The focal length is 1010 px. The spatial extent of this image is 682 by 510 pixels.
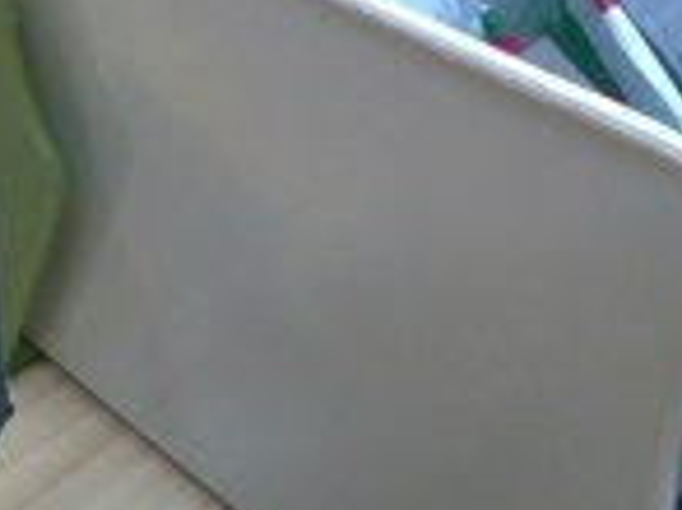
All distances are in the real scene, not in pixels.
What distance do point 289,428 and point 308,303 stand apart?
29 mm

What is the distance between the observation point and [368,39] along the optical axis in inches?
4.10

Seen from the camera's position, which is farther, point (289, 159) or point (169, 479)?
point (169, 479)

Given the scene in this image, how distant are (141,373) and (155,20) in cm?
7.6

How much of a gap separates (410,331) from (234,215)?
0.098 feet

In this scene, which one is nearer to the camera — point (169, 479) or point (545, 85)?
point (545, 85)

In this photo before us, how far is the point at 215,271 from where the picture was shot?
148mm

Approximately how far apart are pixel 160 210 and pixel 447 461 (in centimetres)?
5.5

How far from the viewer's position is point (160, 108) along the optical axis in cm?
13.6

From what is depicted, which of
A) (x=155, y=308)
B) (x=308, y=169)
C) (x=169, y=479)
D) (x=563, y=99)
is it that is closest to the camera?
(x=563, y=99)

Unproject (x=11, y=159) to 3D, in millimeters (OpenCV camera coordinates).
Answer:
(-52, -15, 156)

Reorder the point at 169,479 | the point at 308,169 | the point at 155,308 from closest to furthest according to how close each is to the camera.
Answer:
the point at 308,169 → the point at 155,308 → the point at 169,479

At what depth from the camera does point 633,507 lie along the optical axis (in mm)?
115

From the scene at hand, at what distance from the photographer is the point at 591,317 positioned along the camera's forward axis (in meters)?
0.10

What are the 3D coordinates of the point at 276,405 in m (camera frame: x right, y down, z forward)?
(-0.010, 0.023, 0.157)

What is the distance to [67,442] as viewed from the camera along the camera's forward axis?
7.76 inches

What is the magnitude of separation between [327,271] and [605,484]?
0.04 metres

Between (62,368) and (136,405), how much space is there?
30mm

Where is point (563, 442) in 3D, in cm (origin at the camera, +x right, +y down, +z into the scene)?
(2.5, 2.1, 11.7)

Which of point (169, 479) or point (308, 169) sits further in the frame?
point (169, 479)

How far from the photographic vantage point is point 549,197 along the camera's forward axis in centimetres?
10.0

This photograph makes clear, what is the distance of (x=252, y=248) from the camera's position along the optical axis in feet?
0.45

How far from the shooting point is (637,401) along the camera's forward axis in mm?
106
